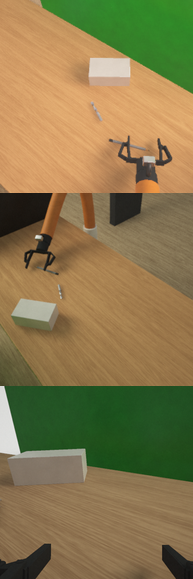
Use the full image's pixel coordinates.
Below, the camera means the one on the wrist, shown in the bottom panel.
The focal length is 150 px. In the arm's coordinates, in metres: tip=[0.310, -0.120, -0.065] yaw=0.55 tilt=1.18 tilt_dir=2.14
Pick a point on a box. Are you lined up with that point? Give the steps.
Box: pixel (48, 467)
Where the gripper would land if it went straight down: (107, 570)
Offset right in the image: about -0.133 m
Offset up in the image: about 0.231 m
Image right, in the arm's axes = (cos(yaw), sin(yaw)) = (cos(0.55), sin(0.55)) = (0.853, 0.523)
Image up, in the arm's axes = (-sin(yaw), cos(yaw)) = (-0.523, 0.853)
Move = offset right * image right + offset up * image up = -0.133 * (0.853, 0.523) + 0.231 * (-0.523, 0.853) = (-0.234, 0.127) m
Target = tip + move = (0.310, -0.120) + (-0.234, 0.127) = (0.076, 0.007) m
Length of the move = sqrt((-0.234)^2 + 0.127^2) = 0.266 m
Lined up (within 0.02 m)? 0.266 >= 0.02, so no
